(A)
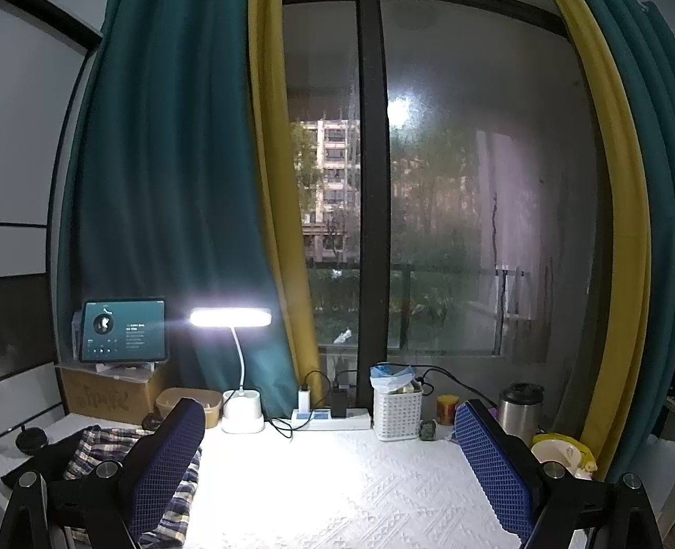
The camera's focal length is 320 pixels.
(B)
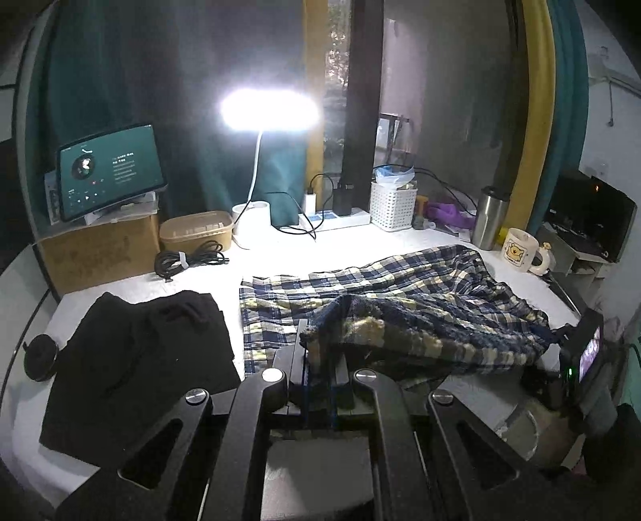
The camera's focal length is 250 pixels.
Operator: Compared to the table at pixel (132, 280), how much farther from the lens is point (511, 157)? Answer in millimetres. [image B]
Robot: 303 mm
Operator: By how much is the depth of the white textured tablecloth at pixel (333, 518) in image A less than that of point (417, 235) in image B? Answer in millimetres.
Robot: 257 mm
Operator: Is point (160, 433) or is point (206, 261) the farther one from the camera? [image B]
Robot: Point (206, 261)
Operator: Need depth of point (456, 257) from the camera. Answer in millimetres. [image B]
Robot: 450 mm
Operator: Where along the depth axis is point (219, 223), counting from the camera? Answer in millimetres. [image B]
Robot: 475 mm
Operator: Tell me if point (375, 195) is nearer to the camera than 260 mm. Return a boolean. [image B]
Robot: False
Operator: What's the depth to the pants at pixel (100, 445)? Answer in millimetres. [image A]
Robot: 383 mm
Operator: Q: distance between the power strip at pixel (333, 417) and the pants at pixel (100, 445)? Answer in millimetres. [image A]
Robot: 488 mm
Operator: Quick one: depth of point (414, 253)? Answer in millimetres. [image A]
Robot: 730 mm
